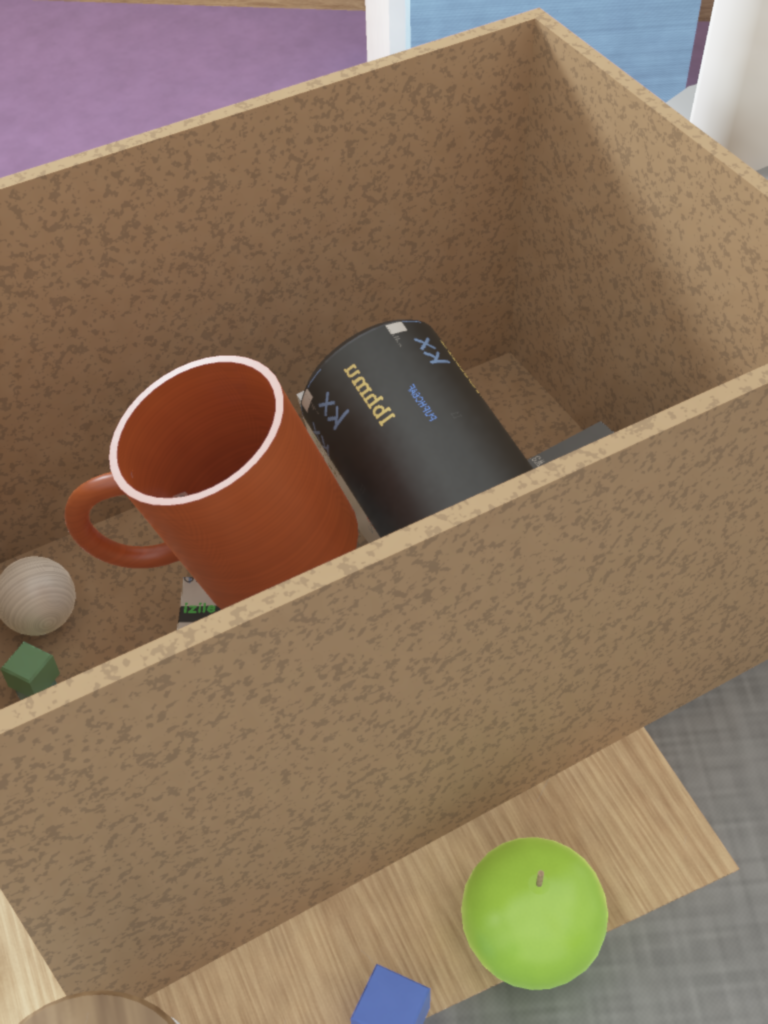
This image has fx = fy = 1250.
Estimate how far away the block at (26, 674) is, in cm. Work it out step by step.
Actual size ~ 2.4 cm
Edges: (14, 689), (46, 652)
Apparent size = sqrt((46 - 14)**2 + (689 - 652)**2) = 49 px
Depth = focal length * actual size / apparent size = 1250 * 2.4 / 49 = 61.2 cm
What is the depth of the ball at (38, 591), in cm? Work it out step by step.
Actual size ~ 3.8 cm
Edges: (38, 557), (38, 634)
Apparent size = 634 - 557 = 77 px
Depth = focal length * actual size / apparent size = 1250 * 3.8 / 77 = 61.7 cm
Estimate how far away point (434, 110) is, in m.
0.610
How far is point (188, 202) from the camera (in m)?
0.573
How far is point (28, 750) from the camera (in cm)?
36.4
